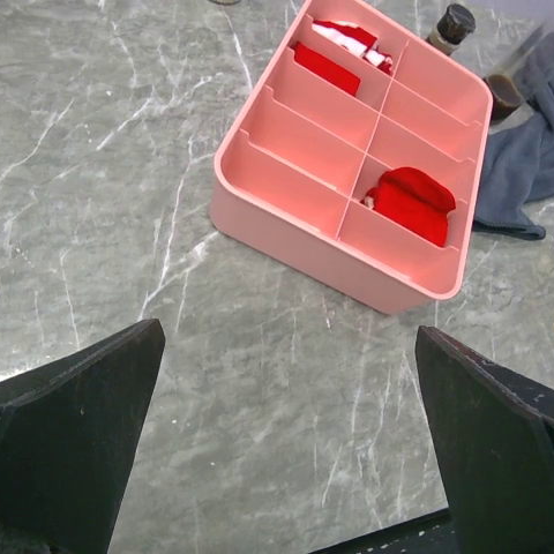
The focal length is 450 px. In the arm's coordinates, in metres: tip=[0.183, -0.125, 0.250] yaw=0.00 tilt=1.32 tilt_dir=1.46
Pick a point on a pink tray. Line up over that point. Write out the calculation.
Pink tray: at (306, 147)
Where the gripper would land: (178, 415)
Error right in the image ≈ 0.088 m
Error up in the image ≈ 0.261 m
Image right, in the arm's axes = (cos(yaw), sin(yaw)) = (cos(0.00), sin(0.00)) = (1.000, 0.000)
Image up, in the arm's axes = (-sin(yaw), cos(yaw)) = (0.000, 1.000)
Move = error right × image right + error up × image up = 0.088 × (1.000, 0.000) + 0.261 × (0.000, 1.000) = (0.088, 0.261) m
Goal = tip + move = (0.183, -0.125) + (0.088, 0.261) = (0.271, 0.136) m
Length of the move = √(0.088² + 0.261²) = 0.275 m
Lined up to begin with (within 0.02 m)? 0.275 ≥ 0.02, so no
